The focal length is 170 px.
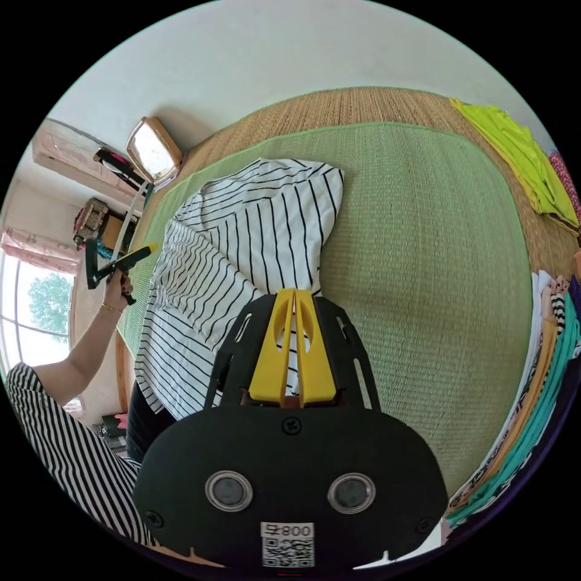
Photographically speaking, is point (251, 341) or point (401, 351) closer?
point (251, 341)

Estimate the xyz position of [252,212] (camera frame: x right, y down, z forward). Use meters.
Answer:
(-0.069, -0.155, 0.295)

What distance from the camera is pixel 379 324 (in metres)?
0.182

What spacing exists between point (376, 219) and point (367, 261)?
0.063 meters

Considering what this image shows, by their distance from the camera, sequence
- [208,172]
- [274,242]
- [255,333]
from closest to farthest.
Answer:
[255,333] → [274,242] → [208,172]

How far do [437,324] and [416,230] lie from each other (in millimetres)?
121

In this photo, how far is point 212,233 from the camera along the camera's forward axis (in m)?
0.343

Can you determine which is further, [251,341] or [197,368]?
[197,368]

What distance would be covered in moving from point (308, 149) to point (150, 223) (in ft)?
2.608

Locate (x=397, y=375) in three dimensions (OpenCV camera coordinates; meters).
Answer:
(0.125, 0.093, 0.160)

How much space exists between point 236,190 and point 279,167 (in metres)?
0.112

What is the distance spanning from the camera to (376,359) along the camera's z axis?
17.5cm

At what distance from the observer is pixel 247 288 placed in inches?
10.58

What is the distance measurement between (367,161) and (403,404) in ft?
1.195

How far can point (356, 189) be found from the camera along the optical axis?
0.221 metres

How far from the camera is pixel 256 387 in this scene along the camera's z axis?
61 millimetres

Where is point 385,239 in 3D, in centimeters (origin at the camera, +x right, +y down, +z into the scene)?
(12.5, -7.2, 19.3)

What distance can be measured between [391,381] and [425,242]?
175mm

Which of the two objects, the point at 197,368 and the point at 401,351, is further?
the point at 197,368

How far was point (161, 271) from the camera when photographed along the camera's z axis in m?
0.431

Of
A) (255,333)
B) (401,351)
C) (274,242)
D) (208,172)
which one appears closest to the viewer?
(255,333)

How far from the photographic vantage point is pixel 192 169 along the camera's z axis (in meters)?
0.523

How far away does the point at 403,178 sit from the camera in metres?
0.188
